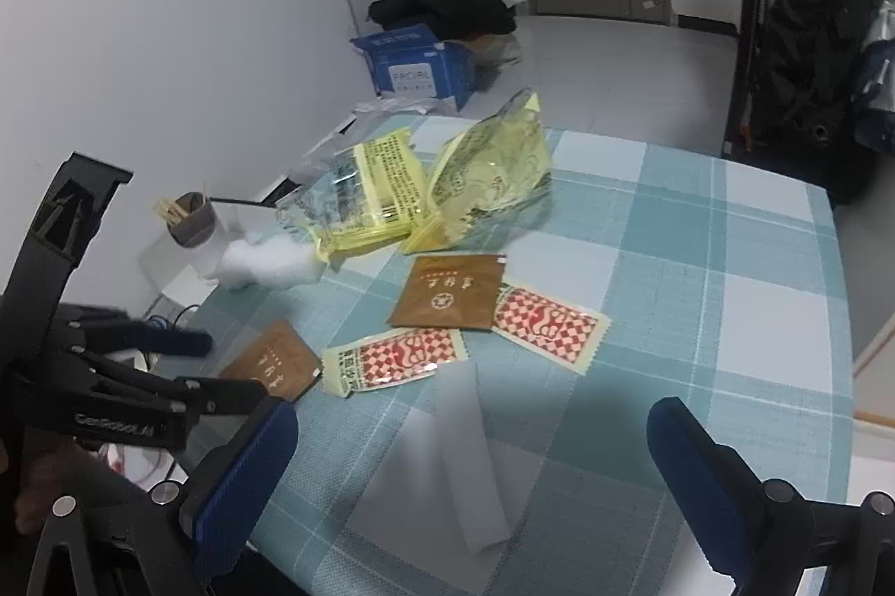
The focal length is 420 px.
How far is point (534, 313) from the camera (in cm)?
22.0
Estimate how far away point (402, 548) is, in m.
0.153
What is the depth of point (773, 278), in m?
0.206
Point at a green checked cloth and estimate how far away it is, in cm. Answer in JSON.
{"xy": [714, 268], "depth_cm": 22.1}
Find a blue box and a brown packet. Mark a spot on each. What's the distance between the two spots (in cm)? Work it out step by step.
Blue box: at (408, 60), depth ≈ 114.4 cm
Brown packet: at (450, 289), depth ≈ 23.7 cm
Difference across the image ≈ 69.0 cm
Depth difference = 114.4 - 23.7 = 90.7 cm
Distance = √(difference across the image² + depth difference²) = √(69.0² + 90.7²) = 114.0 cm
